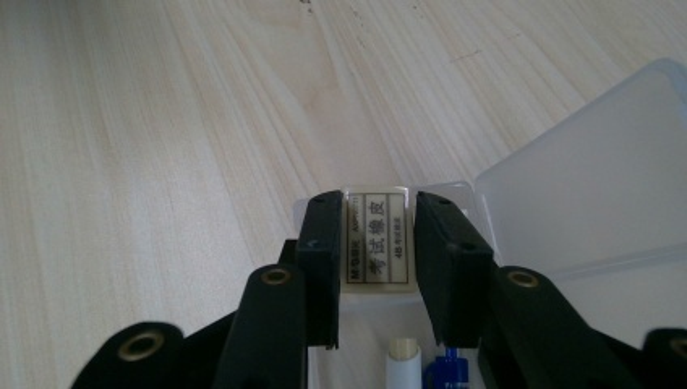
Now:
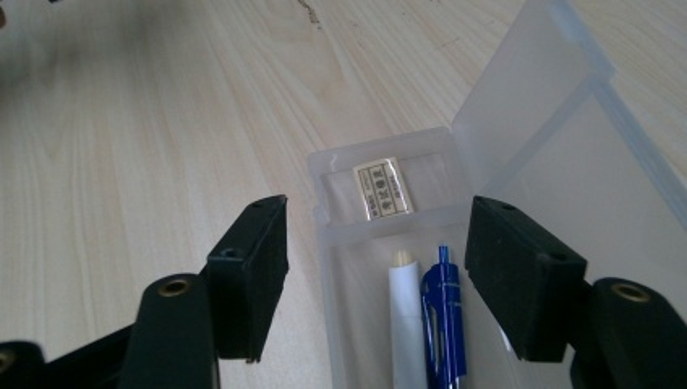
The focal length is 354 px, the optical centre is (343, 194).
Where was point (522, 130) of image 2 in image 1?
[583, 234]
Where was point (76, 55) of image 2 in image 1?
out of view
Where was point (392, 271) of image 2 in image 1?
[391, 363]
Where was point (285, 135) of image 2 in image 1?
[262, 156]
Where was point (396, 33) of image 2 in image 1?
[404, 32]
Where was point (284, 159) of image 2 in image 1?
[259, 190]
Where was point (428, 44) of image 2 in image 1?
[442, 54]
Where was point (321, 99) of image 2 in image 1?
[309, 112]
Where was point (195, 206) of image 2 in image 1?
[140, 245]
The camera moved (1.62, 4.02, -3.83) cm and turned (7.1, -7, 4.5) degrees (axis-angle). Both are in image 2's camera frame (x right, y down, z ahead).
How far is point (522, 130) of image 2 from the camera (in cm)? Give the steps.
Match in image 1: (583, 234)
Lens distortion: small
Corrected for the turn = (583, 234) rotated by (-7.1, 7, -4.5) degrees = (663, 262)
Disparity in x = 663 - 522 = 141 px
Pixels from centre = 663 - 343 = 320 px
Depth = (focal length * move right - pixels from centre * move ahead) / disparity = (354 * 1.62 - 320 * (-3.83)) / 141 = (573.48 - (-1225.6)) / 141 = 1799.08 / 141 = 12.8 cm
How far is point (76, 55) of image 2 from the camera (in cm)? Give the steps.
Match in image 1: out of view, so can't triangulate
Estimated depth ~ 27.2 cm
